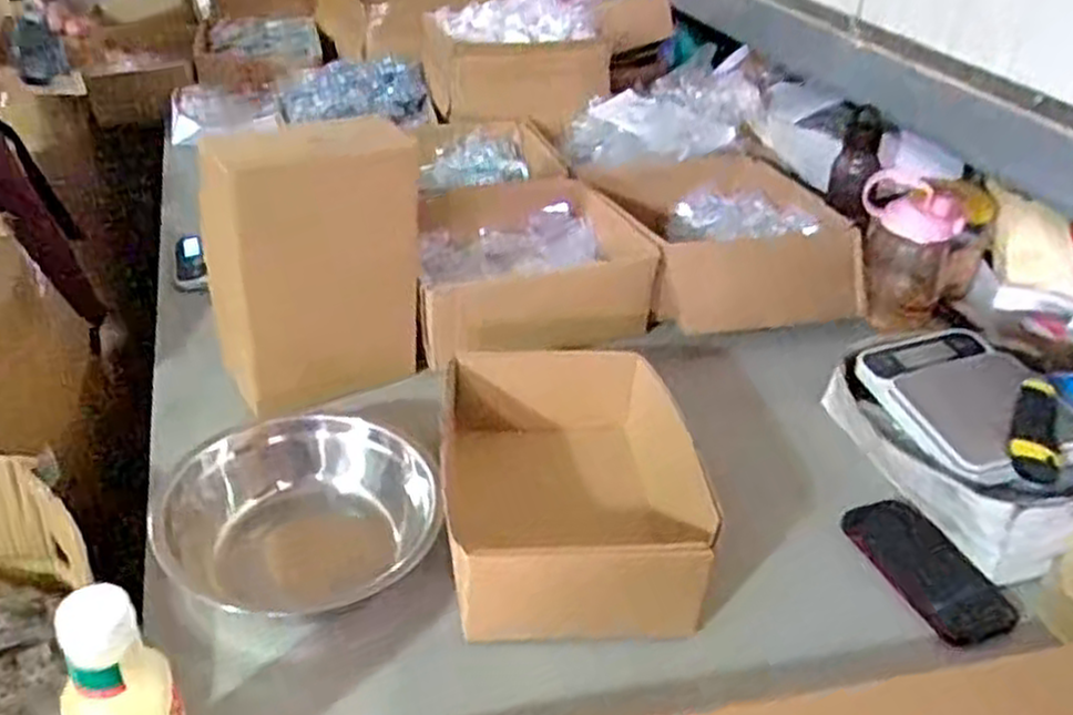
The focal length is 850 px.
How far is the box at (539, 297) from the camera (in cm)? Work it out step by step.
Opposite edges: (420, 273), (657, 273)
True size ≈ 32.8 cm
Size in the image = 657 - 420 = 237 px
Depth = focal length · true size / size in the image = 850 · 32.8 / 237 = 117.6 cm
